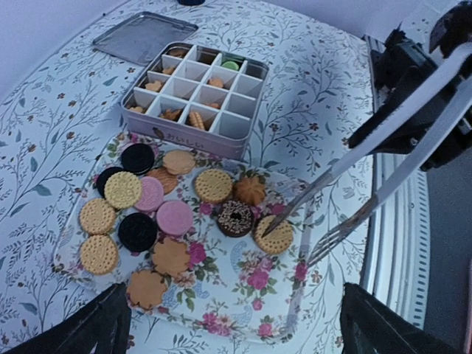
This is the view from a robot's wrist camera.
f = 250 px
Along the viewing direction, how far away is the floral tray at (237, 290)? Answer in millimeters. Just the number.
266
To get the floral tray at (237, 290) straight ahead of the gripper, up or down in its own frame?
down
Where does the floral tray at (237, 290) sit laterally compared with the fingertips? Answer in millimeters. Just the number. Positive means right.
3
